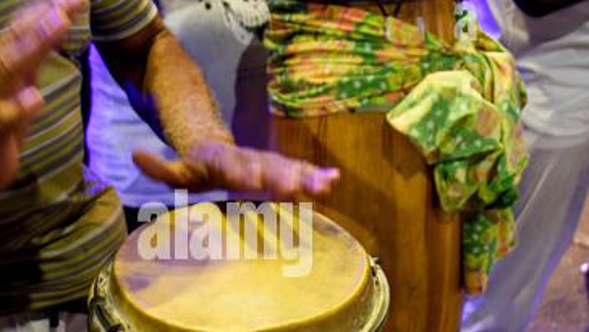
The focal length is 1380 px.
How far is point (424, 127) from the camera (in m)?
1.685
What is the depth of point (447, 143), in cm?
169.8
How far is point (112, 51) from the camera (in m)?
1.739
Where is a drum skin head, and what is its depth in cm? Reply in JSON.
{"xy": [243, 292], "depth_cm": 137.3}
